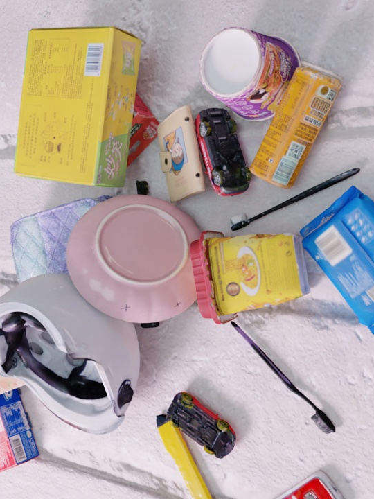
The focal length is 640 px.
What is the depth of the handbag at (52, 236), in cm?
95.8
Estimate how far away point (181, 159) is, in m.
0.852
